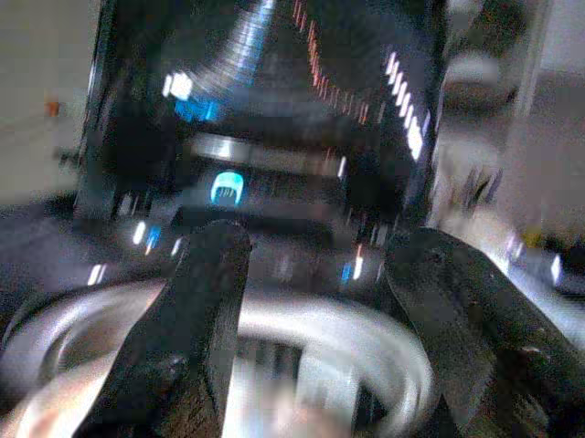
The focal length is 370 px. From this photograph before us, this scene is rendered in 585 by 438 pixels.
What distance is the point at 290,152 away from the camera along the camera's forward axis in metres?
0.490

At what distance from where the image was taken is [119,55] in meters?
0.469

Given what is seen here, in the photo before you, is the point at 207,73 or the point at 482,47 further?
the point at 482,47

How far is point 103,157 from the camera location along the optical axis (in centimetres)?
48.2

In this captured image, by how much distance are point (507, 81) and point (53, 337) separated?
106.4cm

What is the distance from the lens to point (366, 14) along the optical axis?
0.482m

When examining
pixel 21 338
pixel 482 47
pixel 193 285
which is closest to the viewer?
pixel 193 285

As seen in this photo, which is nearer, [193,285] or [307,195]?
[193,285]

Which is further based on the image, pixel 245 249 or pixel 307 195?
pixel 307 195

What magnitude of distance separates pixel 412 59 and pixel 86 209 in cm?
48.0

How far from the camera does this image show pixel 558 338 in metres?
0.059

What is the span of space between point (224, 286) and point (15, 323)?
44.8cm

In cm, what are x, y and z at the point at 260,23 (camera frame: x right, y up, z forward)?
(-4.2, 24.7, 47.3)

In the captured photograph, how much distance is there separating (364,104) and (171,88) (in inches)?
9.85

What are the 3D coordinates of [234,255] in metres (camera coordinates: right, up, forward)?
(-0.013, -0.009, 0.080)

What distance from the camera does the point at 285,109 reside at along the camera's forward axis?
48.2 cm

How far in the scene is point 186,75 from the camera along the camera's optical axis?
47.0 cm

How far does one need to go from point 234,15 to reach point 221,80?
8.6 centimetres

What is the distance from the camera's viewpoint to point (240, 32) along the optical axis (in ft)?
1.549

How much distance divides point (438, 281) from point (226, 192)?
1.445 feet

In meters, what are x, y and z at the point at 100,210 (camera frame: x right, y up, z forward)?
(-0.258, 0.006, 0.492)

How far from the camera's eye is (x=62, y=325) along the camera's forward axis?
44.0 cm

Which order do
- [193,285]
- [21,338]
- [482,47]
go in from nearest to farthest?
[193,285] → [21,338] → [482,47]
